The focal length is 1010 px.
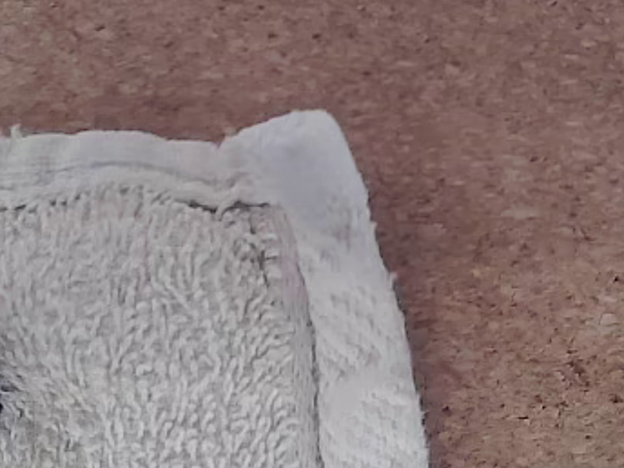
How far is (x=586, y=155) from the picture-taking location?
130mm

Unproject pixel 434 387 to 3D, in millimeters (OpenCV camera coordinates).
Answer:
(16, 20, 129)

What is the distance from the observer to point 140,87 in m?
0.135

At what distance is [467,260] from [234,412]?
0.036 m

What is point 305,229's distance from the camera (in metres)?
0.131

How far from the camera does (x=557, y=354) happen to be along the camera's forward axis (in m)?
0.128

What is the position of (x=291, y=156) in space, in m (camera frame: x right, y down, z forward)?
(-0.003, -0.010, 0.132)

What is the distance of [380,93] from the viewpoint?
0.434 ft

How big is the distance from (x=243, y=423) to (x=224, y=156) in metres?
0.035

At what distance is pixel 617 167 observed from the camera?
0.129 metres

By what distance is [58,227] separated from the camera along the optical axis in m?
0.134

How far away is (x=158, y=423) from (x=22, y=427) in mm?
20

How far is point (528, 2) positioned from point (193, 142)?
50mm

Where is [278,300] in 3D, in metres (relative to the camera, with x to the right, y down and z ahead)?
(-0.004, 0.009, 0.131)

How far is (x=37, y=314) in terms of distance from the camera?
0.436 ft

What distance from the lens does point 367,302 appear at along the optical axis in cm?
12.9

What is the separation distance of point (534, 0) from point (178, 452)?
0.255 ft

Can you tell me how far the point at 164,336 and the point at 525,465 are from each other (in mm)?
51
